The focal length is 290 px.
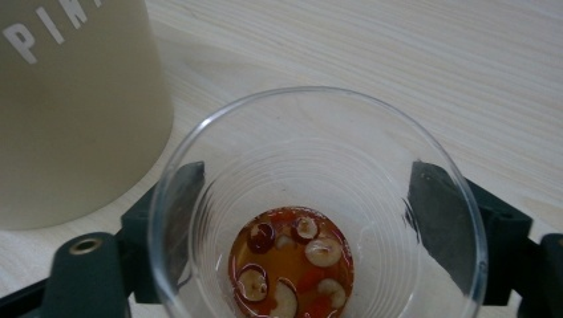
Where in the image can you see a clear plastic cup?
(312, 133)

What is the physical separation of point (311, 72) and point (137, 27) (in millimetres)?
125

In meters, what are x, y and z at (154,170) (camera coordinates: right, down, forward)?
(-0.075, 0.007, 0.172)

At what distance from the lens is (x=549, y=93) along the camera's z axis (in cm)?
22.0

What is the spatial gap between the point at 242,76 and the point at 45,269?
162 mm

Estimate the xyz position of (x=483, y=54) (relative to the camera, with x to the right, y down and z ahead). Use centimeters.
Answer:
(17.0, -8.7, 24.0)

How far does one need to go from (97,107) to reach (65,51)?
2.7cm

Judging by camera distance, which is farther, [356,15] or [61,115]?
[356,15]

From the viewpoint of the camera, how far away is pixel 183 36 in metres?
0.23

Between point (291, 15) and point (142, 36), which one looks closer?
point (142, 36)

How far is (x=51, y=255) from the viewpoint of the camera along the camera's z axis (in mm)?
145

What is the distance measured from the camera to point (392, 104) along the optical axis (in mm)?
207

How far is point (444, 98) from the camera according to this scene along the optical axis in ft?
0.69

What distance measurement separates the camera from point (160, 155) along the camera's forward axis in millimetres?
176

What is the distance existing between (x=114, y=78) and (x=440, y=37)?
0.26 m

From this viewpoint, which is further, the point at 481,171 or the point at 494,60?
the point at 494,60

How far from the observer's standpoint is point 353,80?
0.713 feet

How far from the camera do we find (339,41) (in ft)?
0.79
